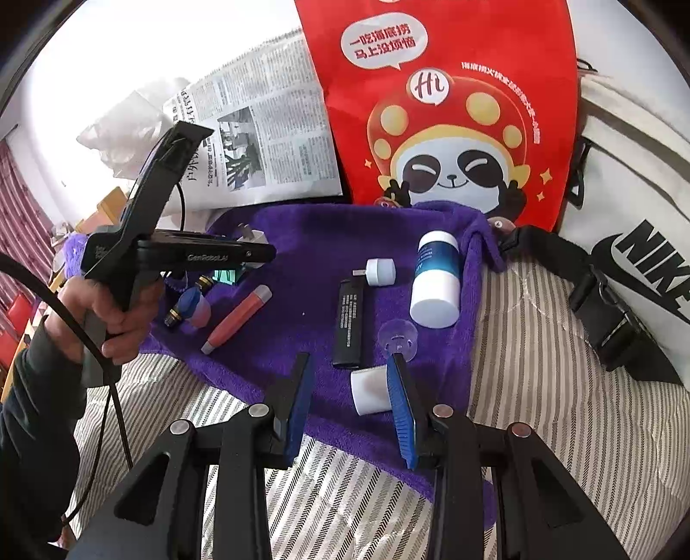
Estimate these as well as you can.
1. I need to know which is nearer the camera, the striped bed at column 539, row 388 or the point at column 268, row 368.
striped bed at column 539, row 388
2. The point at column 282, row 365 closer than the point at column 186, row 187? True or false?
True.
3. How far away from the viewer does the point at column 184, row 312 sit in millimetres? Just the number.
221
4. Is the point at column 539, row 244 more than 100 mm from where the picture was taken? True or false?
True.
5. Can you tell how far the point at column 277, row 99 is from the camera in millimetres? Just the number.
217
